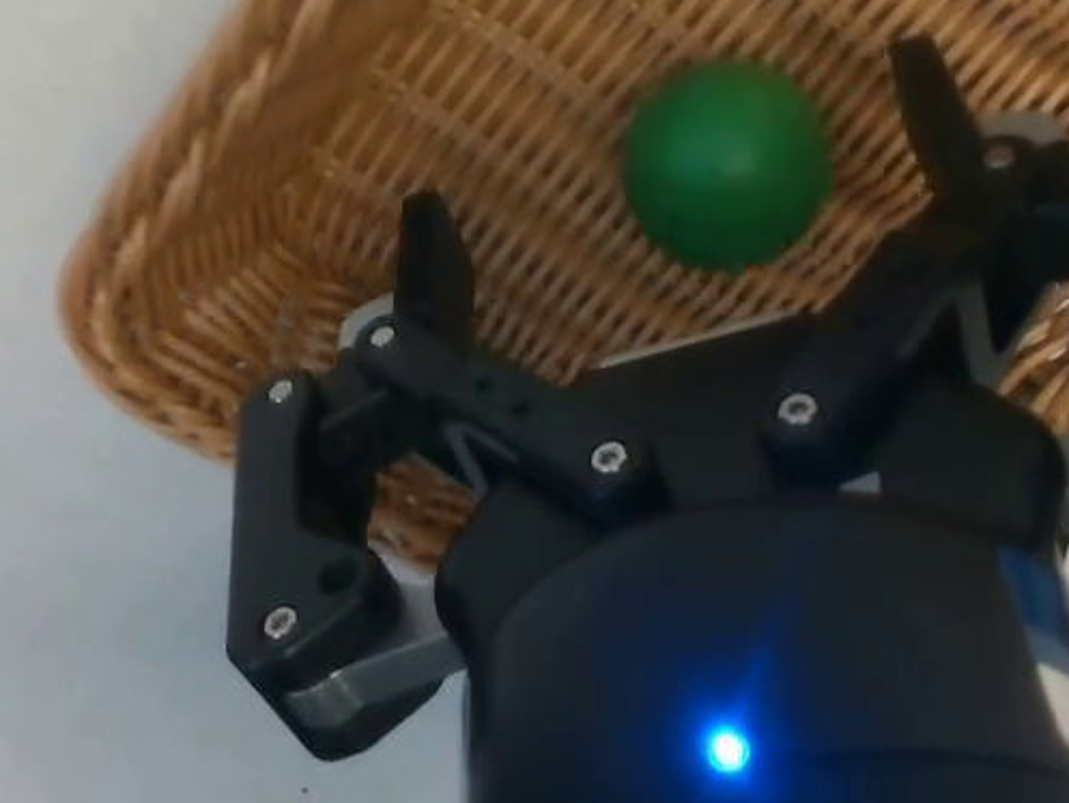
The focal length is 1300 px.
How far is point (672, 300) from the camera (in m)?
0.33
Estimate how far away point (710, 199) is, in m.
0.27
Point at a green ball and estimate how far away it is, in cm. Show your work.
Location: (728, 153)
Endpoints: (624, 166), (831, 166)
Apparent size = 831 - 624 = 207 px
True size ≈ 4.3 cm
Depth = focal length * true size / apparent size = 1300 * 4.3 / 207 = 27.0 cm
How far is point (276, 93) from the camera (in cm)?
25.0
